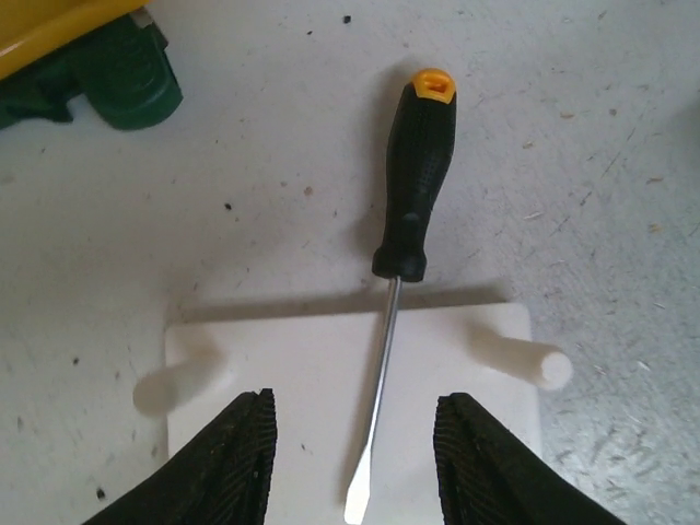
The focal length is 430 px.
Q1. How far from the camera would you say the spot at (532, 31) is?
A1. 21.5 cm

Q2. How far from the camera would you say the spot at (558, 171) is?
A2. 20.8 cm

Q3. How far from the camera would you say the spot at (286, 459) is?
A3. 17.9 cm

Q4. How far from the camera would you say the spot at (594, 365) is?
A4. 20.0 cm

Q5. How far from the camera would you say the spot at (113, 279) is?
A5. 19.6 cm

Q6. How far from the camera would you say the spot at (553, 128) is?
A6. 21.0 cm

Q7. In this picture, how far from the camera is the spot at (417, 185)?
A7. 17.8 cm

